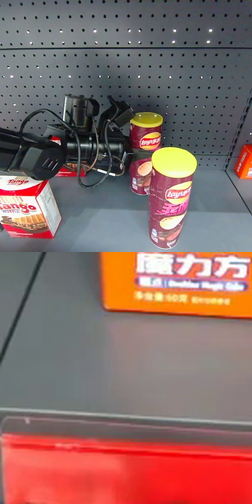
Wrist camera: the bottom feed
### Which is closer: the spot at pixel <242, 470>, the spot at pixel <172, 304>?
The spot at pixel <242, 470>

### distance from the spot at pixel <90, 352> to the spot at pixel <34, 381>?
2.9 centimetres

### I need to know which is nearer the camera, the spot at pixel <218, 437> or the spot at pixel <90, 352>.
The spot at pixel <218, 437>

